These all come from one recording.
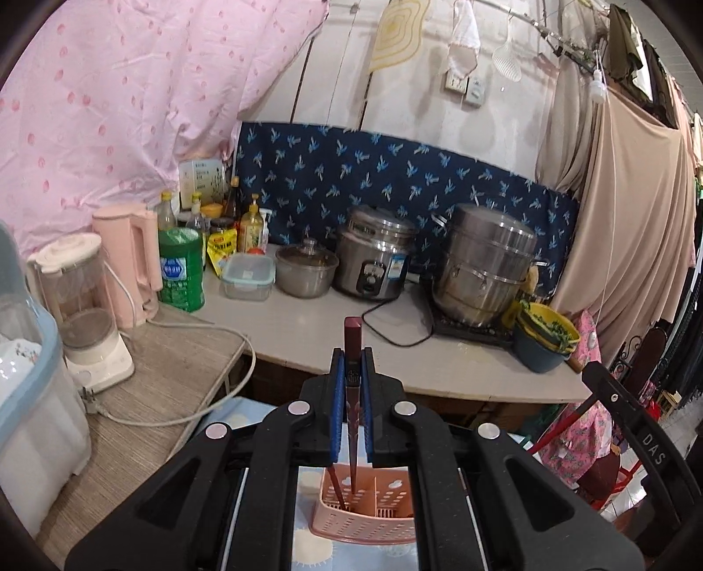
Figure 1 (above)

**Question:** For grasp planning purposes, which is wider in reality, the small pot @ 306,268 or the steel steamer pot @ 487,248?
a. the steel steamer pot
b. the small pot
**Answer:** a. the steel steamer pot

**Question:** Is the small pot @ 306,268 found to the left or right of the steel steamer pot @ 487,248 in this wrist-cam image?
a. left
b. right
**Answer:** a. left

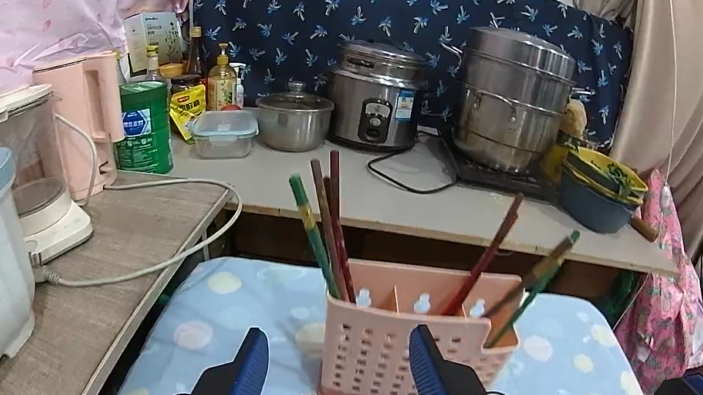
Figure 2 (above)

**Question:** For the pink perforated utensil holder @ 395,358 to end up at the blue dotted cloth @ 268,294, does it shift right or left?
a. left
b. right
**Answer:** a. left

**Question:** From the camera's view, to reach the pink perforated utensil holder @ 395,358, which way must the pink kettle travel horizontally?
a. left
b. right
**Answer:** b. right

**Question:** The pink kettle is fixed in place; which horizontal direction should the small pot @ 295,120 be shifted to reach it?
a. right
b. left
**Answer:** b. left

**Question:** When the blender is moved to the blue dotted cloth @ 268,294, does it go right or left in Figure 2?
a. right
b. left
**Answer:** a. right

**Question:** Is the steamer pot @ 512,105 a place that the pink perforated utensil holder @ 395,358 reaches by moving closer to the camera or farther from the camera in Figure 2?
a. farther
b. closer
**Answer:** a. farther

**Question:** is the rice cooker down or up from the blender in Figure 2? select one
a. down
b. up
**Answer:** b. up

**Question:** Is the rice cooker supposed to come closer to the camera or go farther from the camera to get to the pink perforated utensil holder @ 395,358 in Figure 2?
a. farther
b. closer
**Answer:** b. closer

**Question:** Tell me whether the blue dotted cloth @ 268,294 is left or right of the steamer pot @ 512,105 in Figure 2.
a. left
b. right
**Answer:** a. left

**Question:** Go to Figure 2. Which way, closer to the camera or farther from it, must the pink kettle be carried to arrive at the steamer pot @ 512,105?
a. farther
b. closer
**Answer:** a. farther

